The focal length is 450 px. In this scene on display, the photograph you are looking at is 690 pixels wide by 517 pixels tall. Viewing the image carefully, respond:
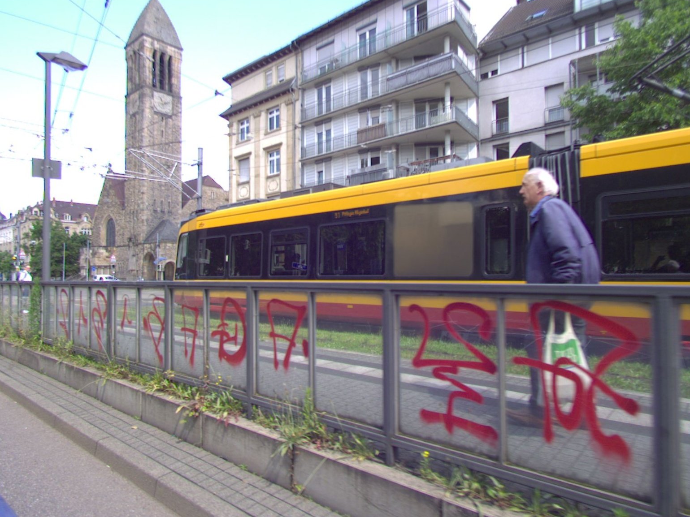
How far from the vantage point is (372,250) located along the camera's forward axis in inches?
480

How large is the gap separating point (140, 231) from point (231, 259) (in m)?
68.2

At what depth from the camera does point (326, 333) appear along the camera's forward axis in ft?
33.1

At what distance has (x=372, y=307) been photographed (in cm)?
957

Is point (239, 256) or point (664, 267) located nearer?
point (664, 267)

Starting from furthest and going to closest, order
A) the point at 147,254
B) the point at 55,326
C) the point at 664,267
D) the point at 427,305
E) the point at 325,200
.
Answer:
the point at 147,254 → the point at 325,200 → the point at 427,305 → the point at 664,267 → the point at 55,326

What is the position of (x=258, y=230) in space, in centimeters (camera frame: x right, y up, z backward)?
(-241, 76, -1244)

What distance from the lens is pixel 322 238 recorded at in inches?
512

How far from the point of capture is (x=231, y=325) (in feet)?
39.0

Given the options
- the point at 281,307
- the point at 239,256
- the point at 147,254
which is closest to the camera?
the point at 281,307

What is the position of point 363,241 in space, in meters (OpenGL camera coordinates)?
(0.49, 0.44, -11.85)

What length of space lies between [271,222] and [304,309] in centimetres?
255

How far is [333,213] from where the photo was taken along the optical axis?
10.5m

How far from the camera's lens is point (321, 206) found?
423 inches

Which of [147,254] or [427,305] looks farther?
[147,254]

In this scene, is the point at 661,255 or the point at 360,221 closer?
the point at 661,255

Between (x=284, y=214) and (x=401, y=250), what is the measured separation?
379 centimetres

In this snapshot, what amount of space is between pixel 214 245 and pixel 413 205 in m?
7.62

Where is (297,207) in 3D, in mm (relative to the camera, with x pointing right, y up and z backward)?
(-1191, 1250, -11237)

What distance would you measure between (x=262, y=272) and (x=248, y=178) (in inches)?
985

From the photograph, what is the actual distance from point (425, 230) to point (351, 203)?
6.54ft

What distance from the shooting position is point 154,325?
12.3 metres

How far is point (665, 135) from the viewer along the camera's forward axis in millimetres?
6469
